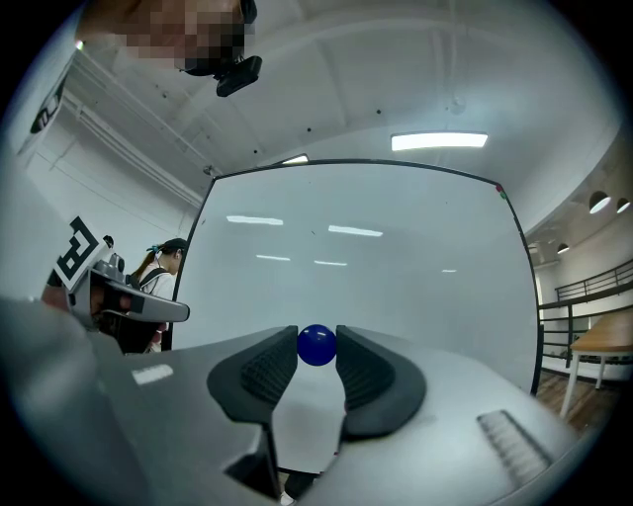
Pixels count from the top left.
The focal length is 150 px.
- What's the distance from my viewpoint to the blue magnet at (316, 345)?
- Maybe 10.3 cm.
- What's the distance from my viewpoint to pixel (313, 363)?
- Maybe 10.1 cm.
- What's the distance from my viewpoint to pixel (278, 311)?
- Maybe 29.8 cm.
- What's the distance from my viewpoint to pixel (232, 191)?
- Maybe 44.1 cm.
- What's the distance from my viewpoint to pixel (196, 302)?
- Maybe 32.7 cm.
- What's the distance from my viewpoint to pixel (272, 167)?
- Maybe 45.2 cm.
